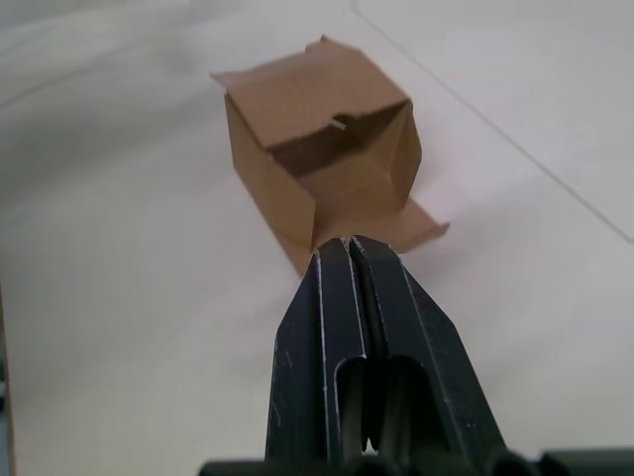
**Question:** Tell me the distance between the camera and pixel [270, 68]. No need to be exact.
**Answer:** 255 millimetres.

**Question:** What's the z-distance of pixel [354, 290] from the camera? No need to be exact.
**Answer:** 71 millimetres.

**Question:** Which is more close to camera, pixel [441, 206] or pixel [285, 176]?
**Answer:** Pixel [285, 176].

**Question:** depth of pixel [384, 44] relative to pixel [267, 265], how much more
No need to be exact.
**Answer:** 149 millimetres.

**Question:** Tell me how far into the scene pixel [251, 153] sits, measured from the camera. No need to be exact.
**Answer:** 237 millimetres.

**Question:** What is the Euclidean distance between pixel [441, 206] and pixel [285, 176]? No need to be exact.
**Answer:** 121 millimetres.

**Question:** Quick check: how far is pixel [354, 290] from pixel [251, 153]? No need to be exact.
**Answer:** 183 millimetres.

